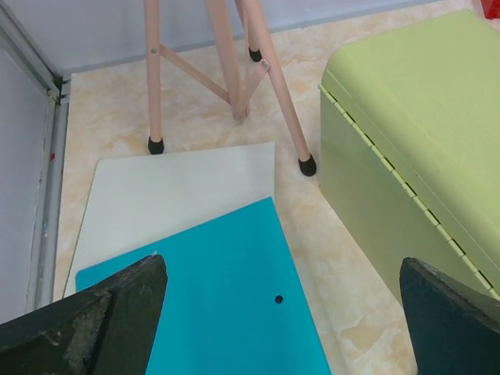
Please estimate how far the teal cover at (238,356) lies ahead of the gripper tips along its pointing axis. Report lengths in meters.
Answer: 0.060 m
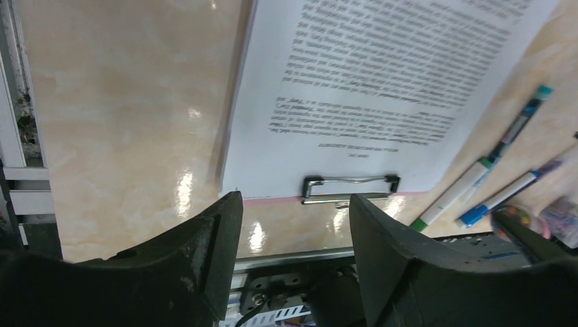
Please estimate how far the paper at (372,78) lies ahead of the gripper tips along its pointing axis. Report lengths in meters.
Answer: 0.089 m
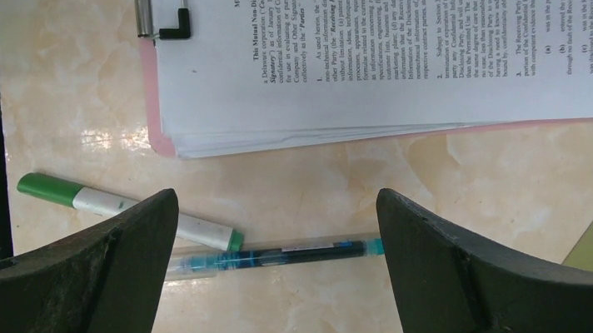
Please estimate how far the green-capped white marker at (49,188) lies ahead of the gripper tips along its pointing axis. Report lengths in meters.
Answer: 0.026 m
